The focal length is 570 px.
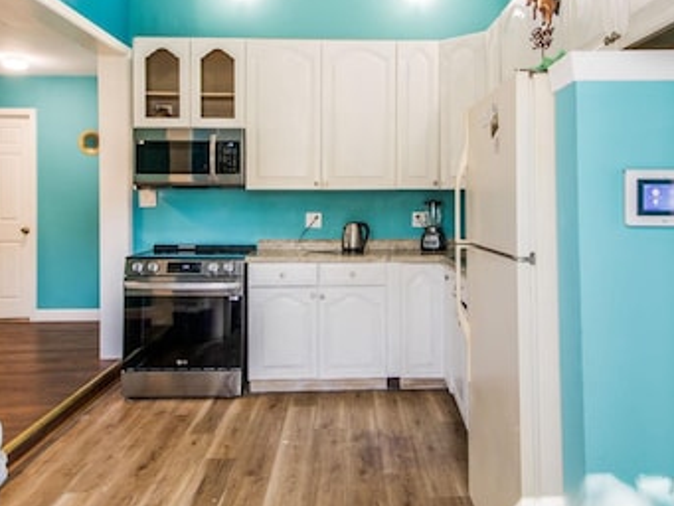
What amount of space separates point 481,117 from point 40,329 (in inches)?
191

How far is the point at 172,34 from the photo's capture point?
411 centimetres

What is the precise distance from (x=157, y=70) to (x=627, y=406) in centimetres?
356

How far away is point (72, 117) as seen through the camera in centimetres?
567

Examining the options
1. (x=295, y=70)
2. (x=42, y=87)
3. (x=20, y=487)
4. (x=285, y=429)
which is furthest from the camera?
(x=42, y=87)

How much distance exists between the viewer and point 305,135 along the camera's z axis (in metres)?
3.90

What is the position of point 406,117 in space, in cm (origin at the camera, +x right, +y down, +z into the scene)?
(48, -94, 388)

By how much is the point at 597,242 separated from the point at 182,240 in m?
3.40

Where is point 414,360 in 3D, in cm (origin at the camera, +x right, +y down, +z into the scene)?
(51, 69, 377)

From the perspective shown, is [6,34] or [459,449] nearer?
[459,449]

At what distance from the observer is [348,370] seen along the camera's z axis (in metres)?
3.78

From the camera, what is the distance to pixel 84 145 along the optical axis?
5678 millimetres

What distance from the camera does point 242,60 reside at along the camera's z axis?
3864 millimetres

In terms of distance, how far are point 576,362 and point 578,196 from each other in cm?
43

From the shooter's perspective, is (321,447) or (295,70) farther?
(295,70)

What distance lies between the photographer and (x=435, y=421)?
328 cm

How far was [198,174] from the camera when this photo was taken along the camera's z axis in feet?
12.8

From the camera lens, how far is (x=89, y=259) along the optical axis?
18.8 feet

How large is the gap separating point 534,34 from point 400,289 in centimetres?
187

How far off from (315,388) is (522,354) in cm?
237

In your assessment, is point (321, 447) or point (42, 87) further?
point (42, 87)

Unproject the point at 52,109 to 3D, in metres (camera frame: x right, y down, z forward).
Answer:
(-2.78, -1.42, 5.67)

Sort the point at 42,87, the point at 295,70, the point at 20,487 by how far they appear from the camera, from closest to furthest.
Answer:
1. the point at 20,487
2. the point at 295,70
3. the point at 42,87
